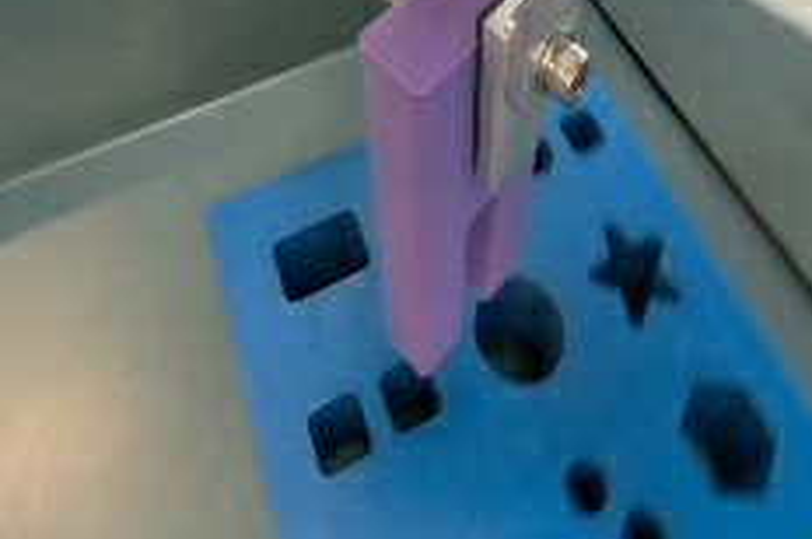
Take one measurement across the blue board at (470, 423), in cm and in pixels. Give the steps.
Actual span ≈ 23.3 cm
Edge pixels: (264, 478), (769, 346)
Span in pixels = √((769 − 264)² + (478 − 346)²) = 522 px
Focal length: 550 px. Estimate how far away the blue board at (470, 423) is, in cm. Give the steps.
Depth = focal length × actual span / span in pixels = 550 × 23.3 / 522 = 24.5 cm
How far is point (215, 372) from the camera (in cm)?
28.8
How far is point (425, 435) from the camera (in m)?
0.231
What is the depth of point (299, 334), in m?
0.247
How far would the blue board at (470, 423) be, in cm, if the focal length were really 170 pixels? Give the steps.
Depth = focal length × actual span / span in pixels = 170 × 23.3 / 522 = 7.6 cm
